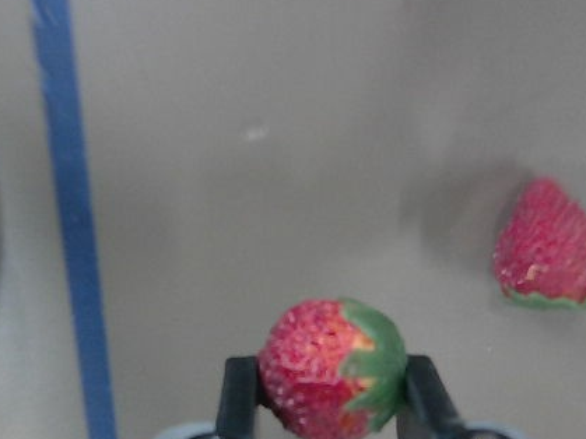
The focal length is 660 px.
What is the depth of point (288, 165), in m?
0.18
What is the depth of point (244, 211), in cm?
18.9
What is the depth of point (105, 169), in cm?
18.1
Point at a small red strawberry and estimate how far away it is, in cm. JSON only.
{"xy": [553, 257], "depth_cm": 17.3}
